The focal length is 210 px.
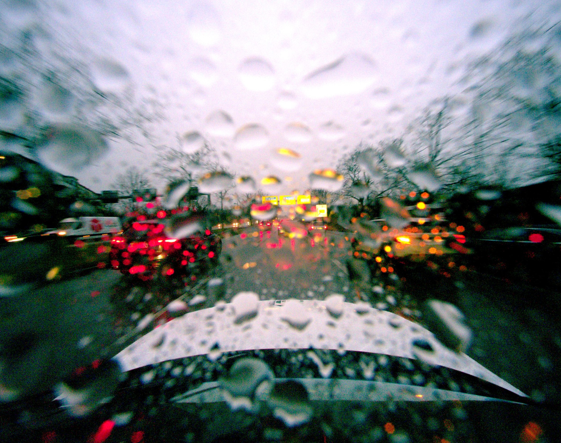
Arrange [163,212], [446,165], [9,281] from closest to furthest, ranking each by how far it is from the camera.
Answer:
[9,281] → [446,165] → [163,212]

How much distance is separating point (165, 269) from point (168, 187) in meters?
16.7

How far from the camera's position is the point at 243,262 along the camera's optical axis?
811 cm

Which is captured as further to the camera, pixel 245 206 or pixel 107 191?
pixel 245 206

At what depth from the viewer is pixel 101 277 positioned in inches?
182

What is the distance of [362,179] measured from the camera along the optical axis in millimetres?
26771

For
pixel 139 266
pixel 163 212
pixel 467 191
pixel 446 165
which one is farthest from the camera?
pixel 163 212

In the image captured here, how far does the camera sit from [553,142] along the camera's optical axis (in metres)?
11.5

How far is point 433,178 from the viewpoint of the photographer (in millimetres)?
20988

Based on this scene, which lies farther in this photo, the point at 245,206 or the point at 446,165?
the point at 245,206

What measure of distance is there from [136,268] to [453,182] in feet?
88.7

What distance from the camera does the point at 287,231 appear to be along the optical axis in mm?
20858

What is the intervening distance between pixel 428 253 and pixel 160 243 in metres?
6.31

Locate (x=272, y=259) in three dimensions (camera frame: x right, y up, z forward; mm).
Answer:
(-1738, -8397, 47311)

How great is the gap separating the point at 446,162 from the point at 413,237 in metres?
16.3

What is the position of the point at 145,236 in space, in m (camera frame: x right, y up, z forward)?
(-3.12, -0.33, 4.94)

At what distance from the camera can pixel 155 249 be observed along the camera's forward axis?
4.89 m

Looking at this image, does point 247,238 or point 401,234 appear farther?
point 247,238

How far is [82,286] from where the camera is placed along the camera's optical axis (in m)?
4.67

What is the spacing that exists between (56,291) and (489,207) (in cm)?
2105

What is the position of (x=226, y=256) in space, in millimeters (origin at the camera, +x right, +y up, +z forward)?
(-2322, -1494, 9185)

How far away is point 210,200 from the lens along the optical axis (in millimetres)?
32923

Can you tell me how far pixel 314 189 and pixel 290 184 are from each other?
552 cm
